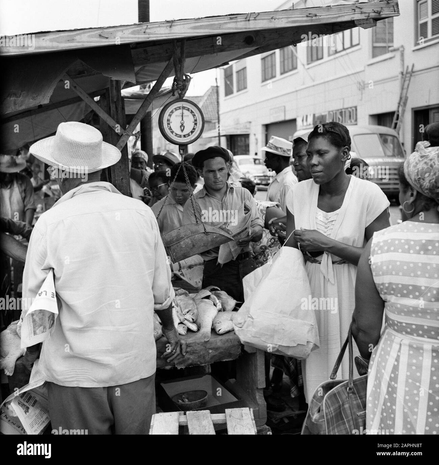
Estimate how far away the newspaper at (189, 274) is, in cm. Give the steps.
Endpoints: (197, 254), (197, 289)
True span ≈ 30.1 cm
Span in the image = 289 - 254 = 35 px
Focal length ≈ 470 px
Distance = focal length · true span / span in the image = 470 · 30.1 / 35 = 404.2 cm
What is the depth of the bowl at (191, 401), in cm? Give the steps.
Endpoints: (172, 400), (207, 394)
True span ≈ 24.6 cm
Span in the image = √((207 - 172)² + (400 - 394)²) = 36 px
Distance = focal length · true span / span in the image = 470 · 24.6 / 36 = 321.2 cm
